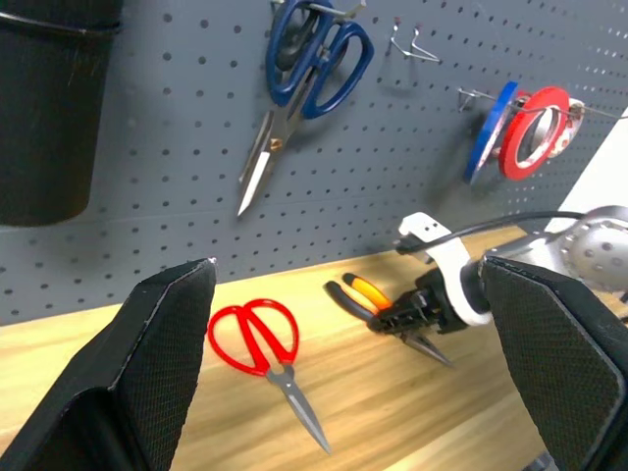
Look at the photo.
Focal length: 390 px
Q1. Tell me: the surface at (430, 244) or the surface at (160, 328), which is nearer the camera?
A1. The surface at (160, 328).

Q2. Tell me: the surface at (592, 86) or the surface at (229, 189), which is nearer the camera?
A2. The surface at (229, 189).

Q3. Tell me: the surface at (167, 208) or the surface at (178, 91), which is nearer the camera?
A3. The surface at (178, 91).

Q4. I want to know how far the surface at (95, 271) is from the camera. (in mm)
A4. 344 mm.

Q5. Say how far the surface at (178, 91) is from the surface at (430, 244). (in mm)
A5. 254 mm.

